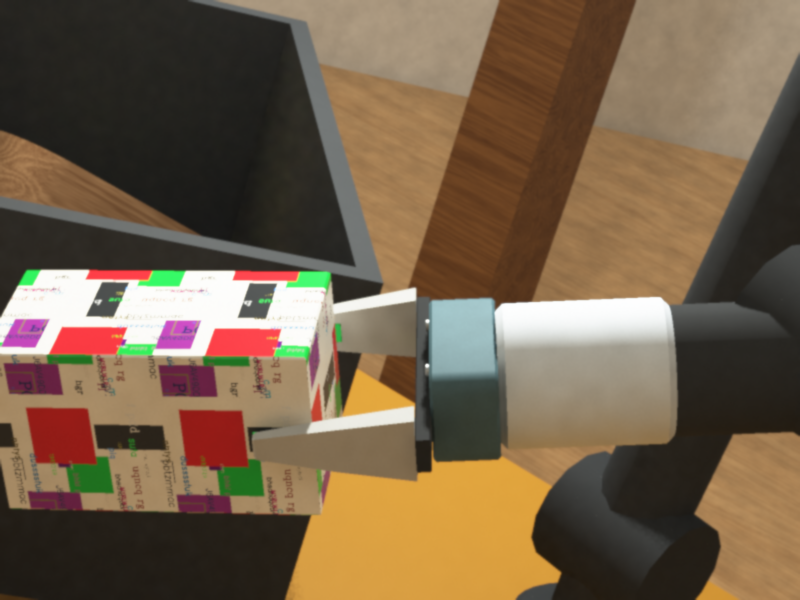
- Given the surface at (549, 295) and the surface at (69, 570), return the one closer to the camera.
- The surface at (69, 570).
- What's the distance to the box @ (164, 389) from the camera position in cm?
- 77 cm.
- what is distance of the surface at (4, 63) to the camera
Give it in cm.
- 132 cm.
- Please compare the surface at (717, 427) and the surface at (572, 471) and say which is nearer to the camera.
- The surface at (717, 427).
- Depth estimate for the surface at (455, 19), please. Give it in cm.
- 442 cm.
